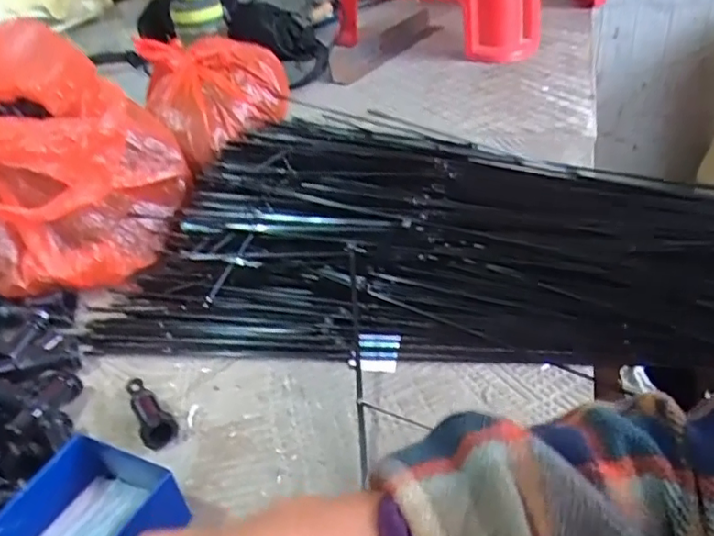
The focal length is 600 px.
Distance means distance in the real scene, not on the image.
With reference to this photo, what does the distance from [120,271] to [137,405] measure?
0.585 feet

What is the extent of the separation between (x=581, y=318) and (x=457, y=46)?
0.900 m

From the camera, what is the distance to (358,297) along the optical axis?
0.485m

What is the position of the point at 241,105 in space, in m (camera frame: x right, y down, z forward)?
(-0.137, -0.193, 0.712)

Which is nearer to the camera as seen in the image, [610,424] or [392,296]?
[610,424]

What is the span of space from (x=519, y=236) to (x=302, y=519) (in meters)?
0.314

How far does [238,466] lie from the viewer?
0.393 m

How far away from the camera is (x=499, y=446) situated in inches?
10.64

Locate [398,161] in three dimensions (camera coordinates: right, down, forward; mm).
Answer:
(40, -103, 581)

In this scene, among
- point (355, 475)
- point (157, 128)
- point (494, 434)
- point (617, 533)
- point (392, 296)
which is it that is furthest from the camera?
point (157, 128)

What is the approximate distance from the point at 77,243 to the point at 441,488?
43.5 centimetres

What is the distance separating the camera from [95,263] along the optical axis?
56.0cm

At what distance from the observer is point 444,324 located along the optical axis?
463mm

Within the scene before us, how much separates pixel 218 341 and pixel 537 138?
461 mm

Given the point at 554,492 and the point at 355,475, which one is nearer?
the point at 554,492

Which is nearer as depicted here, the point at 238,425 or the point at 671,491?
the point at 671,491

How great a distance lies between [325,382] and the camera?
443 mm

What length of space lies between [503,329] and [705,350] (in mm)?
133

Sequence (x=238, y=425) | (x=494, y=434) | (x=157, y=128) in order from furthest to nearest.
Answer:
(x=157, y=128), (x=238, y=425), (x=494, y=434)

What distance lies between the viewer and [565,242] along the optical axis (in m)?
0.480

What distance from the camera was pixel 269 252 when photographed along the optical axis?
0.537 meters

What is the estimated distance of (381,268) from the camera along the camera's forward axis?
504 millimetres

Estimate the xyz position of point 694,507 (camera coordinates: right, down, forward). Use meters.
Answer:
(0.145, 0.103, 0.258)
